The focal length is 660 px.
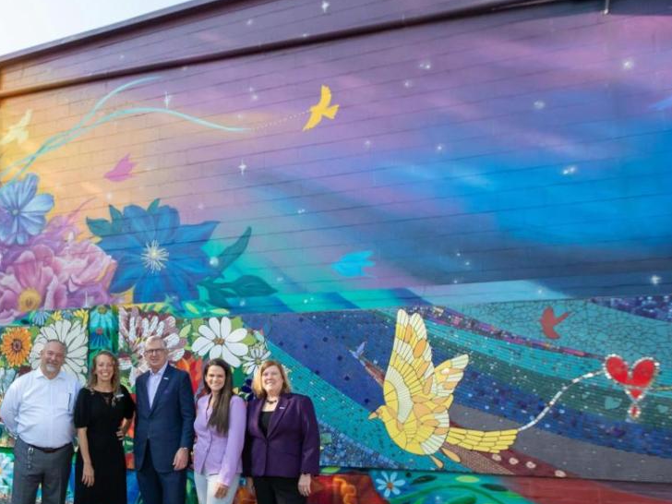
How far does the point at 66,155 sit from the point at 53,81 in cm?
106

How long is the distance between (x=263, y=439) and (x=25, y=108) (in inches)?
259

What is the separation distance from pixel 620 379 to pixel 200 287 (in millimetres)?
4173

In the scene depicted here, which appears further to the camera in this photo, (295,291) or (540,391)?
(295,291)

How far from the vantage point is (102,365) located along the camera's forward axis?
4.62 meters

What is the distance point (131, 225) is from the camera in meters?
7.69

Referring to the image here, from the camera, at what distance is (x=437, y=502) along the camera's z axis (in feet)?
19.0

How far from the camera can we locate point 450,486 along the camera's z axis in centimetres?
578

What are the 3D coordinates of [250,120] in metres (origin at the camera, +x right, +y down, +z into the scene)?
(-0.96, -1.47, 7.38)

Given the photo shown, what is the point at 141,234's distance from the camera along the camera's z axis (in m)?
7.61

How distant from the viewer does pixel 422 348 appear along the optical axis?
606 centimetres

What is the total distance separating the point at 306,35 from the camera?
725cm

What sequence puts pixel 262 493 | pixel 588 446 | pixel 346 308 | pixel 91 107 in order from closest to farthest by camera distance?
pixel 262 493, pixel 588 446, pixel 346 308, pixel 91 107

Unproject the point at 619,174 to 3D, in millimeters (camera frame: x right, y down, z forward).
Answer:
(2427, -663, 6050)

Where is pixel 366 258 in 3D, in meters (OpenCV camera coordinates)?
(0.29, 0.07, 6.68)

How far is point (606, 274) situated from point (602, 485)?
1.72 m

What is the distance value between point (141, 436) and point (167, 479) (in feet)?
1.16

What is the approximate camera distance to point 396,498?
19.3 feet

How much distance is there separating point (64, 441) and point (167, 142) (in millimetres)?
4157

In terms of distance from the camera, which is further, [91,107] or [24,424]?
[91,107]

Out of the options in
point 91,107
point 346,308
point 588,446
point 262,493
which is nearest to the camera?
point 262,493

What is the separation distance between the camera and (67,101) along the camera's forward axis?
8371 mm

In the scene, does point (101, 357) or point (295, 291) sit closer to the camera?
point (101, 357)
